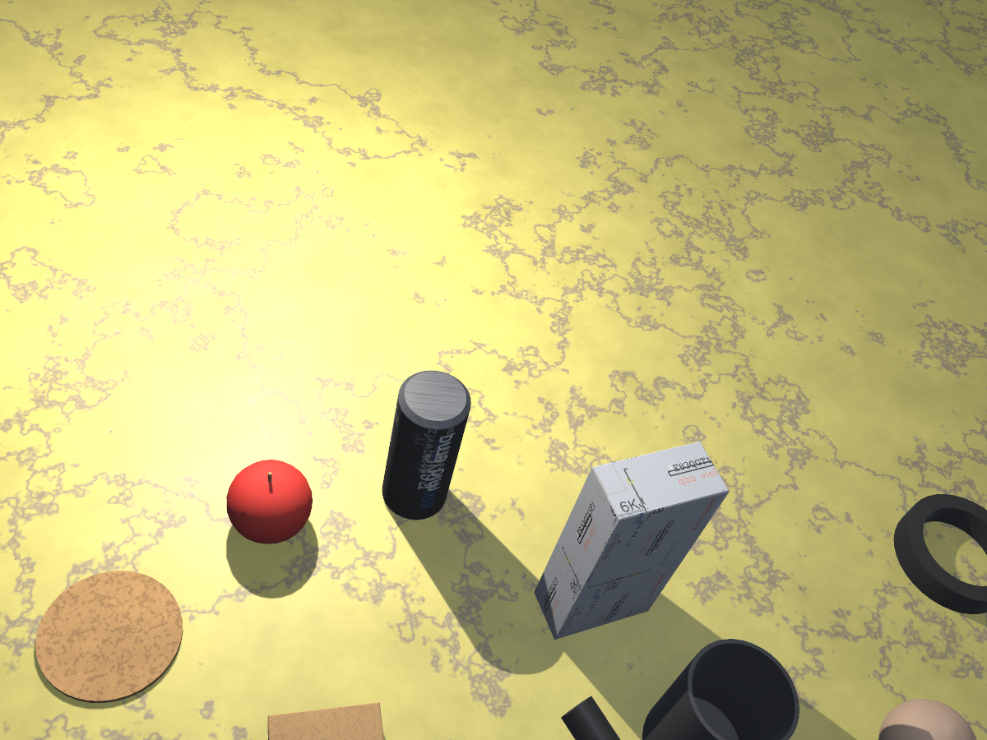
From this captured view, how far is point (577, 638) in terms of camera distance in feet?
2.46

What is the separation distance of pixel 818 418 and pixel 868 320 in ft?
0.55

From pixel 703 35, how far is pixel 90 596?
3.527 feet

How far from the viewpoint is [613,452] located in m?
0.87

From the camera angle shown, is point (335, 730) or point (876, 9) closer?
point (335, 730)

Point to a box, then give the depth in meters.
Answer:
(627,537), 0.637 meters

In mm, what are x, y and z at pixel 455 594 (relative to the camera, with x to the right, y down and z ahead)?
(-29, 173, 755)

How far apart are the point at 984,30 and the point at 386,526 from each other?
129.8cm

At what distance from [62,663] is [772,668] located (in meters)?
0.48

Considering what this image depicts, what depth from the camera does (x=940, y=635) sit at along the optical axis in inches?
31.90

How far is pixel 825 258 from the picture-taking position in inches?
43.11

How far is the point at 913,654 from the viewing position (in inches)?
31.27

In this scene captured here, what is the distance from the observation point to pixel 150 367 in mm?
837

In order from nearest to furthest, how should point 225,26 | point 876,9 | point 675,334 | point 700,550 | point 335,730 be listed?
point 335,730 → point 700,550 → point 675,334 → point 225,26 → point 876,9

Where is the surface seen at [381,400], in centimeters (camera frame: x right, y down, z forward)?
(-9.9, 2.6, 86.0)

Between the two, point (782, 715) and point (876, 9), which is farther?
point (876, 9)

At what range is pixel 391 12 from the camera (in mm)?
1251

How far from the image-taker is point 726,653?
26.47 inches
